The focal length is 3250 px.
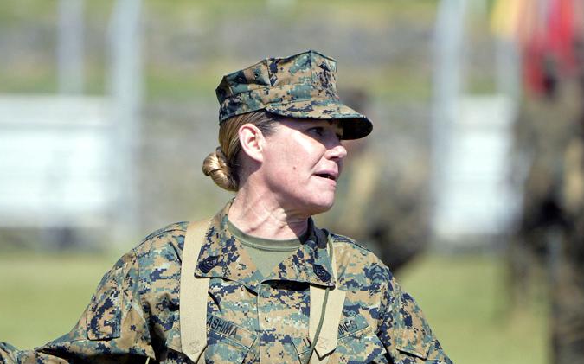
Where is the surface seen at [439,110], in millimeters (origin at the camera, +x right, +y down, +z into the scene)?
(1987, -970, 43977)

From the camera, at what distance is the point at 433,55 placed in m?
56.9

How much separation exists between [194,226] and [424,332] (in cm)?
72

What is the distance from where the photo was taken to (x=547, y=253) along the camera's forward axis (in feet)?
97.1

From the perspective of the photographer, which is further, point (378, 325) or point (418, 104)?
point (418, 104)

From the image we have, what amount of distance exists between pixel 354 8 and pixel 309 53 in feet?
162

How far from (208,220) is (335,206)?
8079 millimetres

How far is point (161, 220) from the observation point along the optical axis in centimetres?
4718

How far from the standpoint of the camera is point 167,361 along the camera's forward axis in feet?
29.1

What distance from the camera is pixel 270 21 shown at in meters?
56.1

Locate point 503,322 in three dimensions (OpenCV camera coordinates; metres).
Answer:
(2.03, 1.35, 31.20)

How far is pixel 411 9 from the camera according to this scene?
59381mm

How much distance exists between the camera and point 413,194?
60.7ft

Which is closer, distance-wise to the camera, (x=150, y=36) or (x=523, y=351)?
(x=523, y=351)

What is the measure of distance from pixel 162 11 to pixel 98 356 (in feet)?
162

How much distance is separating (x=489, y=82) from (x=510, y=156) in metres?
19.3

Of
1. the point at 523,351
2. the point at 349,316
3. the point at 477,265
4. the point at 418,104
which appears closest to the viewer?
the point at 349,316

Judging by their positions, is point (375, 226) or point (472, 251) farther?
point (472, 251)

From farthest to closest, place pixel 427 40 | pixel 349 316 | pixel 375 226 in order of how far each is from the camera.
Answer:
pixel 427 40, pixel 375 226, pixel 349 316

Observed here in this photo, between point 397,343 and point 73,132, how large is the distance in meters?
34.7

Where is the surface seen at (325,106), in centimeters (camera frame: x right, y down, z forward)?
(9, -21, 905)

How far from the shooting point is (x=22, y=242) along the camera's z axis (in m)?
44.6

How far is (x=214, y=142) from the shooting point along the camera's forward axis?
46963 millimetres
